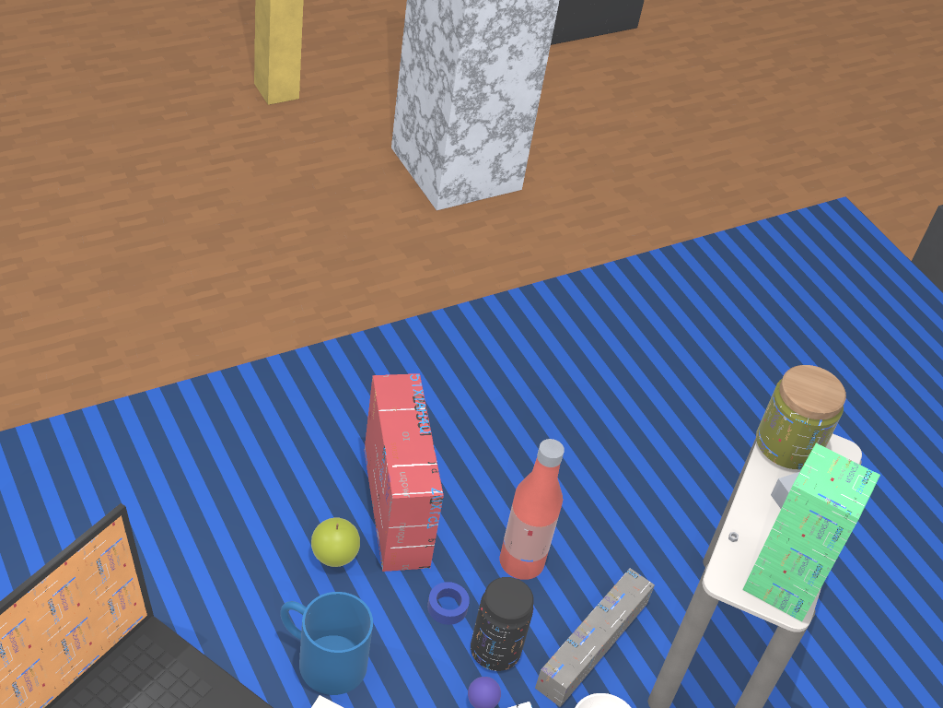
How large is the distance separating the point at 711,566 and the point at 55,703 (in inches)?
29.85

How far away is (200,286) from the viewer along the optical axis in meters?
3.04

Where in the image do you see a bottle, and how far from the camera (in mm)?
[534, 515], 1665 mm

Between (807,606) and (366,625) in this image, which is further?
(366,625)

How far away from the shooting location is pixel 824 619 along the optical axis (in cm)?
177.9

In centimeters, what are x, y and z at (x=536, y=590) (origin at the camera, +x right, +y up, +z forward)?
(8.4, -30.6, 175.3)

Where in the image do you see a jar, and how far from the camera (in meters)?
(800, 415), 1.514 meters

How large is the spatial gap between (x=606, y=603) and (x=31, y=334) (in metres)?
1.65

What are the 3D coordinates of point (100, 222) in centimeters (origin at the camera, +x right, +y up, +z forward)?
(-85.9, 30.4, 314.1)

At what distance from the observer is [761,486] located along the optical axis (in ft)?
5.09

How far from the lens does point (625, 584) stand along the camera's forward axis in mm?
1722

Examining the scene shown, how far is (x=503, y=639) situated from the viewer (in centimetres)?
160.6

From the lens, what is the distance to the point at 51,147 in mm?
3303

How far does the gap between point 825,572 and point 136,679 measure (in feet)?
2.61

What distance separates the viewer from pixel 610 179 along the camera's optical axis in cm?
349.6

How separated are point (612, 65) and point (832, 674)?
246.2cm

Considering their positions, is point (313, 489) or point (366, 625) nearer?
point (366, 625)

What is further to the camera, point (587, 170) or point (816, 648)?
point (587, 170)

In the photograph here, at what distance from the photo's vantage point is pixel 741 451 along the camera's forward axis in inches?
77.38
